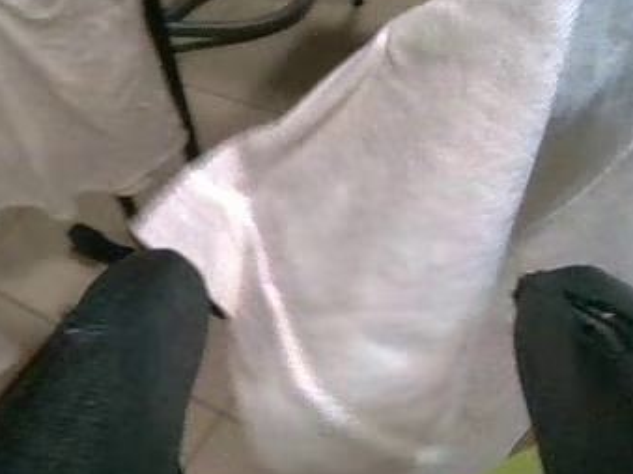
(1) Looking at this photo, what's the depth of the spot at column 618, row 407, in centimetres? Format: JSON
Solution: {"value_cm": 7.3}
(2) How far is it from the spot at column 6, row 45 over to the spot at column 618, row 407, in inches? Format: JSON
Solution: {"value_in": 32.0}
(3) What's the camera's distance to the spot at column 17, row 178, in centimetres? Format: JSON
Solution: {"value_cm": 88.8}
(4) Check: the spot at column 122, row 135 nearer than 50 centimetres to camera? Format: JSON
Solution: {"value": false}
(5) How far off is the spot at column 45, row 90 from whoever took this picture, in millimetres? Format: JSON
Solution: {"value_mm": 823}
